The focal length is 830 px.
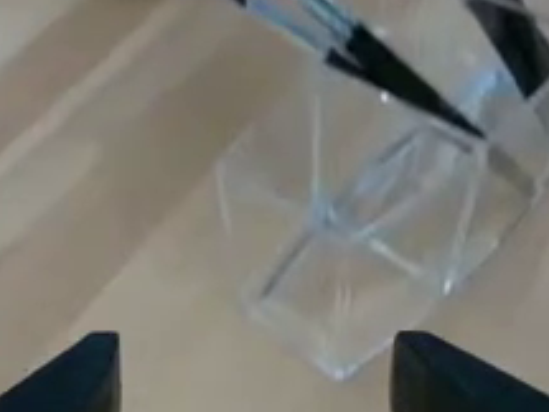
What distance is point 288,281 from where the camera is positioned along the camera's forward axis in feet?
1.09

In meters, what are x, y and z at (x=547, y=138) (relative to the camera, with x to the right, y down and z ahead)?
(0.115, -0.029, 0.375)

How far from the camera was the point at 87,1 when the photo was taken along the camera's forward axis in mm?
469

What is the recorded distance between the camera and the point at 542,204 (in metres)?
0.35

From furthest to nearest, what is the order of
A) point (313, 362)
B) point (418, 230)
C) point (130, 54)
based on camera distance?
point (130, 54), point (418, 230), point (313, 362)

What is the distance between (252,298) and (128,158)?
10.0cm

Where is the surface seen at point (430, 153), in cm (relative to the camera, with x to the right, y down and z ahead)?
(6.6, -2.3, 37.5)

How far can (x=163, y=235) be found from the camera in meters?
0.35

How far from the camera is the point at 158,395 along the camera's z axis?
298 millimetres

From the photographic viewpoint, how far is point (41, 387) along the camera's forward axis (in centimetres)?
8.2

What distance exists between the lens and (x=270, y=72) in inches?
16.52

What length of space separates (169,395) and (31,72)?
0.697 ft

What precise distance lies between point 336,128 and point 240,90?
5.4 centimetres

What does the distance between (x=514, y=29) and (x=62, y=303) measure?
0.21 metres

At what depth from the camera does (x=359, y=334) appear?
31.4cm

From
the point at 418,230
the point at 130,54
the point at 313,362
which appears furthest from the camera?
the point at 130,54

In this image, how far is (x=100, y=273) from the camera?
1.105 feet

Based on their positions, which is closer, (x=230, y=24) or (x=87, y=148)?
(x=87, y=148)

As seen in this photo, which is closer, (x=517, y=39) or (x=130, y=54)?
(x=517, y=39)

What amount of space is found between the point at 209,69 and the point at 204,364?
6.81 inches

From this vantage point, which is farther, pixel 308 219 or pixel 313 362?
pixel 308 219

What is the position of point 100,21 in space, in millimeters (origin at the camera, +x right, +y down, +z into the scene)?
(-99, -104, 455)

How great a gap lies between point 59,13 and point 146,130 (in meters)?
0.12
